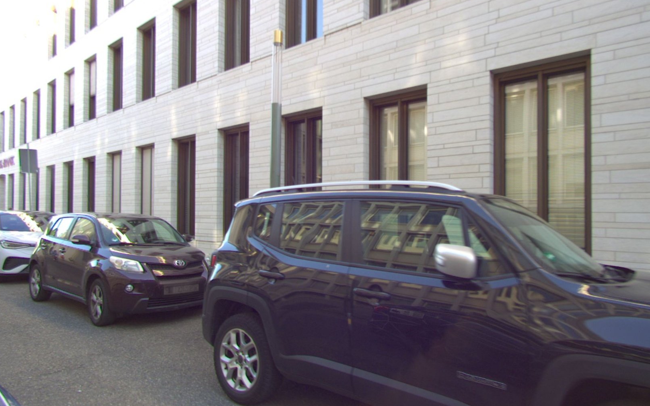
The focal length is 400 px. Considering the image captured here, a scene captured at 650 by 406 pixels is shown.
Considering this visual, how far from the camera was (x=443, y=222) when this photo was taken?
237cm

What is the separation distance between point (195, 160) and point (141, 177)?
12.0 ft

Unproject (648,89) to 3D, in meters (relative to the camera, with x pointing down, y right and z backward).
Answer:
(-1.39, 4.08, -5.07)

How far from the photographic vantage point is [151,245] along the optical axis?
6007 mm

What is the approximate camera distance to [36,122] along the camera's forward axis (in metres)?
21.8

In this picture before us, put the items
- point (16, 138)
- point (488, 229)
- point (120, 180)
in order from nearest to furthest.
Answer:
point (488, 229)
point (120, 180)
point (16, 138)

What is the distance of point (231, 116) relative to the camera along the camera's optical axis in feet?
34.4

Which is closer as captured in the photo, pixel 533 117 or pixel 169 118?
pixel 533 117

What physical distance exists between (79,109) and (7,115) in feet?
40.3

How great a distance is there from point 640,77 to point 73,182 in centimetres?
1959

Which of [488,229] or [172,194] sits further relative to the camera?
[172,194]

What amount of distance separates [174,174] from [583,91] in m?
10.7

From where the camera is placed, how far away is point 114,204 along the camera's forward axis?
50.8 ft

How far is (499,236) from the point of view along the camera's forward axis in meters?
2.11

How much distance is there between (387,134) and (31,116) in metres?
22.3

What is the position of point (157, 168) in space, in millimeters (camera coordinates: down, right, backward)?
(-1094, -5422, -12928)

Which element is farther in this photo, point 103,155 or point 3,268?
point 103,155

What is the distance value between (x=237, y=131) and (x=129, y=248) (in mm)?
5726

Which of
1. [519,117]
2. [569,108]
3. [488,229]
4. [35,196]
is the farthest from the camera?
[35,196]

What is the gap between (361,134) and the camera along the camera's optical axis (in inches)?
309

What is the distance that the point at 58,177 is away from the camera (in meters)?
18.8

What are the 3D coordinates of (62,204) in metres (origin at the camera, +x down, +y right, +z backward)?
(0.08, -12.15, -18.50)

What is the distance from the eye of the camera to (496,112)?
6.42 meters
